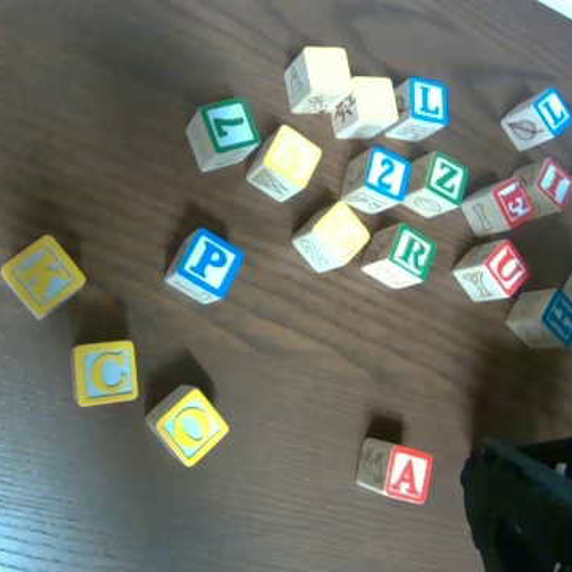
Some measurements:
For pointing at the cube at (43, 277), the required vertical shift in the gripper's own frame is down.
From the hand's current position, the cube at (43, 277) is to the left.
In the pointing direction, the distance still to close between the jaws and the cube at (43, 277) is 15.9 centimeters.
